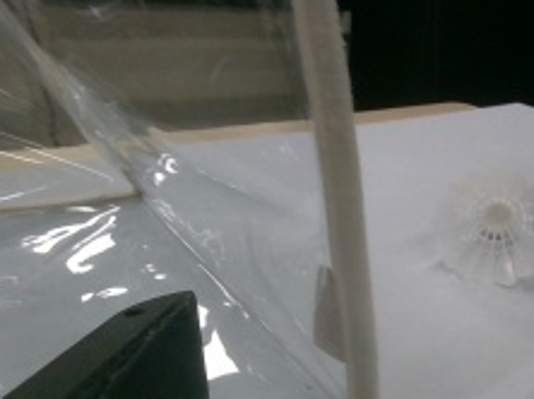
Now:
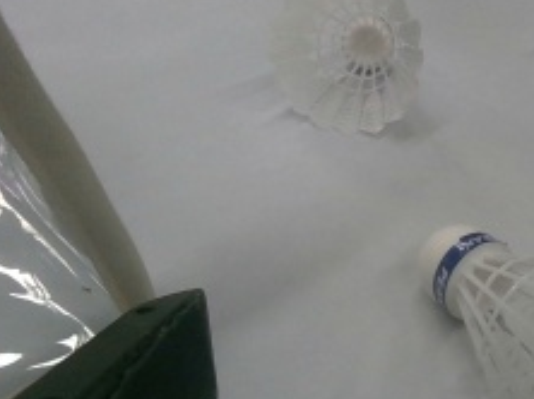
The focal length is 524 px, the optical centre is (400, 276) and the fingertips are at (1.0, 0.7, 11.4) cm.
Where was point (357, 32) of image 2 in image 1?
[490, 207]
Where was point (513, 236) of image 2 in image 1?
out of view
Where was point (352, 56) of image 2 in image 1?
[485, 225]
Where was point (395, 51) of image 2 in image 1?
[523, 224]
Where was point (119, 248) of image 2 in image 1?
[368, 355]
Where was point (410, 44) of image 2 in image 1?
out of view
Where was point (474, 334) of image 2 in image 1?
out of view
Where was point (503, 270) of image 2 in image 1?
out of view
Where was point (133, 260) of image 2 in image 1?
[373, 366]
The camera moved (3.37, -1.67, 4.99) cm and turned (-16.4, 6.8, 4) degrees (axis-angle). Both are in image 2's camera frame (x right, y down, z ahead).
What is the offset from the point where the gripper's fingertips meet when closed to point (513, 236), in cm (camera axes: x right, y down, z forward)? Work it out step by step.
Match in image 1: out of view, so can't triangulate
Estimated depth: about 19.8 cm
Right of the camera = (x - centre x) * depth / focal length = (513 - 400) * 19.8 / 524 = 4.3 cm
Down from the camera = (y - centre y) * depth / focal length = (236 - 276) * 19.8 / 524 = -1.5 cm
Offset = (right, down, depth) - fingertips = (4.3, -1.5, 19.8) - (1.0, 0.7, 11.4) = (3.3, -2.2, 8.4) cm
Is that point where the fingertips would close? no
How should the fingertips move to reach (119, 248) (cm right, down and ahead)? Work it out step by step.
Match in image 1: (368, 355)
Lens distortion: small
Without the rotation = (368, 355) rotated by (16.4, -6.8, -4) degrees = (305, 208)
Shift in x = 305 - 119 = 186 px
Pixels from centre = 305 - 400 = -95 px
Depth = (focal length * move right - pixels from centre * move ahead) / shift = (524 * 3.37 - (-95) * 4.99) / 186 = (1765.88 - (-474.05)) / 186 = 2239.93 / 186 = 12.0 cm
Right of the camera = (x - centre x) * depth / focal length = (119 - 400) * 12.0 / 524 = -6.4 cm
Down from the camera = (y - centre y) * depth / focal length = (248 - 276) * 12.0 / 524 = -0.6 cm
Offset = (right, down, depth) - fingertips = (-6.4, -0.6, 12.0) - (1.0, 0.7, 11.4) = (-7.4, -1.3, 0.6) cm
Is that point where the fingertips would close? no
